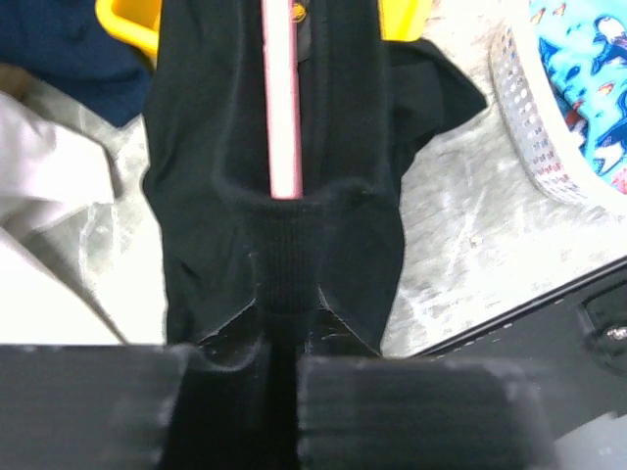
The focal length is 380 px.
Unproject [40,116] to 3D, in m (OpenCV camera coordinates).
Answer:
(-0.247, -0.111, 0.345)

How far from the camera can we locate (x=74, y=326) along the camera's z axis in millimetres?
322

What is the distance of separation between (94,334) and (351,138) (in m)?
0.322

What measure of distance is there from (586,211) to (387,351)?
0.802 ft

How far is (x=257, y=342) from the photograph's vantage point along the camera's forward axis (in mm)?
82

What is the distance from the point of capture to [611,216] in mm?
382

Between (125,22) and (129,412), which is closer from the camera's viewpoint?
(129,412)

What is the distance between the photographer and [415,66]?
29.3 cm

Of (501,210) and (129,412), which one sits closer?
(129,412)

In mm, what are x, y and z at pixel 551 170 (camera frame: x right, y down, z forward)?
(210, -59, 333)

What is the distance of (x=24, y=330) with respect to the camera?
316 millimetres

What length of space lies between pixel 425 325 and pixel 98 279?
302 millimetres

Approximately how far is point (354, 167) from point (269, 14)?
0.037 m

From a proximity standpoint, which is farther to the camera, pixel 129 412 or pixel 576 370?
pixel 576 370

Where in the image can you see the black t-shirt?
[211,166]

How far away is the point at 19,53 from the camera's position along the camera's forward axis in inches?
11.47

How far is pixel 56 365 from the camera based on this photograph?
1.29 inches

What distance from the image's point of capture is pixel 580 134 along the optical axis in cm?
32.0
